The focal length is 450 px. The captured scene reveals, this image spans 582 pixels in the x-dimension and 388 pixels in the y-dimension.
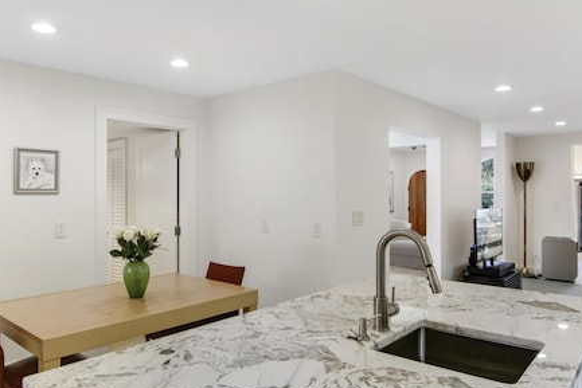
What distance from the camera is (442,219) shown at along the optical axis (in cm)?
525

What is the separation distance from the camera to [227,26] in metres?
2.61

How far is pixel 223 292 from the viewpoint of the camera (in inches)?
112

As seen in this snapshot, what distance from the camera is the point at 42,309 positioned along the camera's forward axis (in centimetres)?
241

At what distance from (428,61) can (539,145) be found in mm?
5606

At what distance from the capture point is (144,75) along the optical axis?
143 inches

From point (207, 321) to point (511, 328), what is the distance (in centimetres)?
210

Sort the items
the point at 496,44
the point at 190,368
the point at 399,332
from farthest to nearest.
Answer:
1. the point at 496,44
2. the point at 399,332
3. the point at 190,368

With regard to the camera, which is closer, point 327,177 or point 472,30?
point 472,30

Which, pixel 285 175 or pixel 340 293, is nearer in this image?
pixel 340 293

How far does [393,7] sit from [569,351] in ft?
5.88

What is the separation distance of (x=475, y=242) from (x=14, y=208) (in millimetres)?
4851

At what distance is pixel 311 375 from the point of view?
1163 millimetres

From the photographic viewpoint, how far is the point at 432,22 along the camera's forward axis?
2.59 m

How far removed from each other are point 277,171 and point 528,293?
7.34ft

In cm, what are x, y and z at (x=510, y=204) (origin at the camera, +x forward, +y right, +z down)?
(767, 365, 18)

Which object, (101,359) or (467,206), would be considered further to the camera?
(467,206)

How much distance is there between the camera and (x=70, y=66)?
3.34m

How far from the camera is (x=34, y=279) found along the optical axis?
3313 mm

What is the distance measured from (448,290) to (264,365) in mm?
1238

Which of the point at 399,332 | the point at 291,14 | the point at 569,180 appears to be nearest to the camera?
the point at 399,332

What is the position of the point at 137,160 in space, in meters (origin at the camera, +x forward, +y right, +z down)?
(4.81, -1.65, -0.36)

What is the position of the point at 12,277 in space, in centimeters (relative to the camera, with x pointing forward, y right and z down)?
(320, -200, 60)
